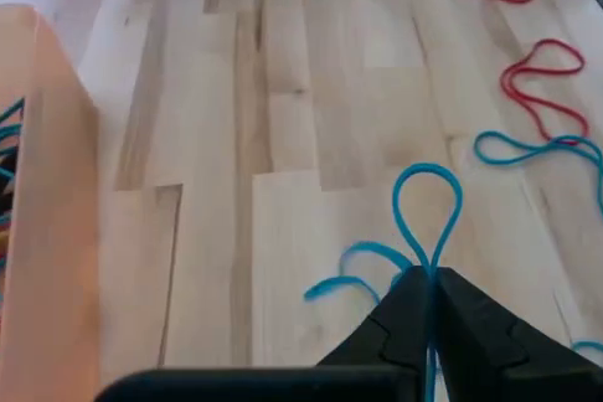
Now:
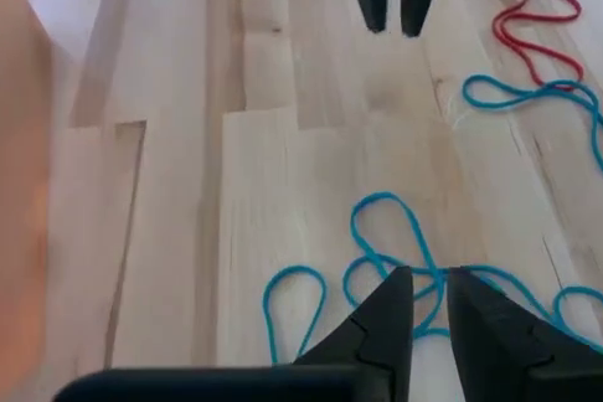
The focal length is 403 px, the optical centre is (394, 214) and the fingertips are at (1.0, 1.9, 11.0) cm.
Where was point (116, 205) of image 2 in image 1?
[157, 266]
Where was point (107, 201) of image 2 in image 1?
[150, 262]
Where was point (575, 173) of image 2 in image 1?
[582, 228]
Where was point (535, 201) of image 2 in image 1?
[545, 257]
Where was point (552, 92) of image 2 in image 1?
[559, 147]
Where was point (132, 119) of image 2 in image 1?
[169, 183]
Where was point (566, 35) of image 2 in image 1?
[571, 88]
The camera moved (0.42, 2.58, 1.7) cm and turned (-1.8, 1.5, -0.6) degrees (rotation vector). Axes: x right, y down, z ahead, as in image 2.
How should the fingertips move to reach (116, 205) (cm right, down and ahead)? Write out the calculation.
Same point in image 1: (157, 266)
Lens distortion: small
Without the rotation = (157, 266) rotated by (1.8, -1.5, 0.6) degrees = (143, 251)
Shift in y = 251 - 205 = 46 px
Pixels from centre = 251 - 214 = 37 px
Depth = (focal length * move down - pixels from centre * move ahead) / shift = (403 * 2.58 - 37 * 1.7) / 46 = (1039.74 - 62.9) / 46 = 976.84 / 46 = 21.2 cm
Right of the camera: about -14.8 cm
Down from the camera: about -0.5 cm
Offset = (right, down, depth) - fingertips = (-14.8, -0.5, 21.2) - (1.0, 1.9, 11.0) = (-15.8, -2.4, 10.2) cm
Is that point where the fingertips would close? no
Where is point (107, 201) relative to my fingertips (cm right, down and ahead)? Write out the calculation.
Same point in image 1: (150, 262)
Lens distortion: small
Without the rotation = (150, 262) rotated by (1.8, -1.5, 0.6) degrees = (136, 247)
Shift in y = 247 - 201 = 46 px
Pixels from centre = 247 - 214 = 33 px
Depth = (focal length * move down - pixels from centre * move ahead) / shift = (403 * 2.58 - 33 * 1.7) / 46 = (1039.74 - 56.1) / 46 = 983.64 / 46 = 21.4 cm
Right of the camera: about -15.4 cm
Down from the camera: about -0.7 cm
Offset = (right, down, depth) - fingertips = (-15.4, -0.7, 21.4) - (1.0, 1.9, 11.0) = (-16.4, -2.6, 10.4) cm
Is that point where the fingertips would close? no
